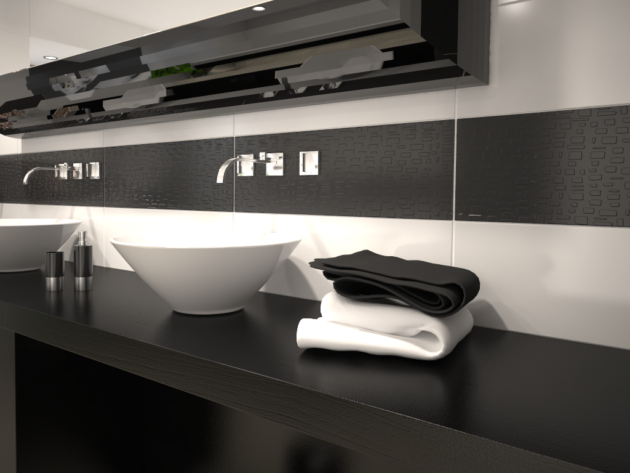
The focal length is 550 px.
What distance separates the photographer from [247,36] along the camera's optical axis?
1.61 m

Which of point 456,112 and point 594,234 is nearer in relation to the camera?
point 594,234

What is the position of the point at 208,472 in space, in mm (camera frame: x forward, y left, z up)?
(1863, 365, -865)

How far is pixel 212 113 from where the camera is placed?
1.99 m

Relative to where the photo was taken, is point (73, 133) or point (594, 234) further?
point (73, 133)

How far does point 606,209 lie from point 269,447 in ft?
3.84

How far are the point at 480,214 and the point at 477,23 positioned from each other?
1.60 feet

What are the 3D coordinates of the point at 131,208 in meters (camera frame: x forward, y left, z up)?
(2.41, 0.81, 0.04)

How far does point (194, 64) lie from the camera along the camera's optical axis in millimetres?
1776

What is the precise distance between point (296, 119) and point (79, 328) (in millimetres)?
920

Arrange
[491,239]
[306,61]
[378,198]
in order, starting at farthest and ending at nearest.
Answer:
[378,198], [306,61], [491,239]

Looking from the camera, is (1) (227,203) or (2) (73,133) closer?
(1) (227,203)

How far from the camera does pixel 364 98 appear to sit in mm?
1640

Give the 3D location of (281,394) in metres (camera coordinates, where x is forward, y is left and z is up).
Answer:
(1.02, 0.06, -0.33)

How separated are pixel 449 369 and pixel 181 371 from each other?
0.57 meters

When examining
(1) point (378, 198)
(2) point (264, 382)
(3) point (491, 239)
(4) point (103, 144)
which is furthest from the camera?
(4) point (103, 144)

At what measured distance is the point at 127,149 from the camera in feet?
7.92

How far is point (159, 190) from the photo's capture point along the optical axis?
2281 mm

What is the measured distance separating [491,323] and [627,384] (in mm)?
439

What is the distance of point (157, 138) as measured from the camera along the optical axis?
2279 millimetres

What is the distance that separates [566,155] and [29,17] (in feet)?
7.40

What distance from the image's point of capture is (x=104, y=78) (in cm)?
208

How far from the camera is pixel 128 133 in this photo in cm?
240
